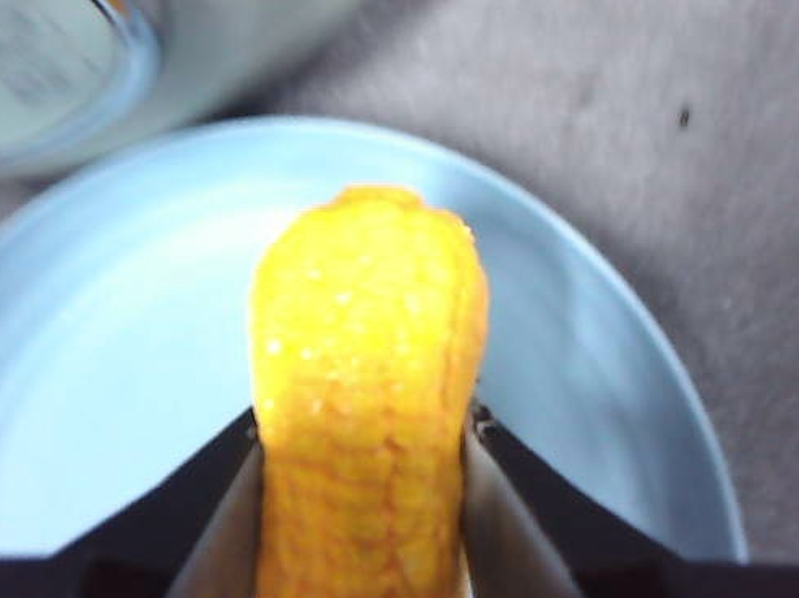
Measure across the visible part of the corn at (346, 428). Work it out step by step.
Actual span ≈ 3.1 cm
Edge pixels: (258, 428), (461, 428)
Span in the image = 461 − 258 = 203 px
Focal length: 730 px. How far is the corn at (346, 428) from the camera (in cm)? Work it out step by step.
Distance = focal length × actual span / span in the image = 730 × 3.1 / 203 = 11.1 cm
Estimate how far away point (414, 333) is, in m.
0.105
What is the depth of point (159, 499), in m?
0.093
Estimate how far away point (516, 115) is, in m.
0.191
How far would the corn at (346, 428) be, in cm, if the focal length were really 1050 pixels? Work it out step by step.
Distance = focal length × actual span / span in the image = 1050 × 3.1 / 203 = 16.0 cm
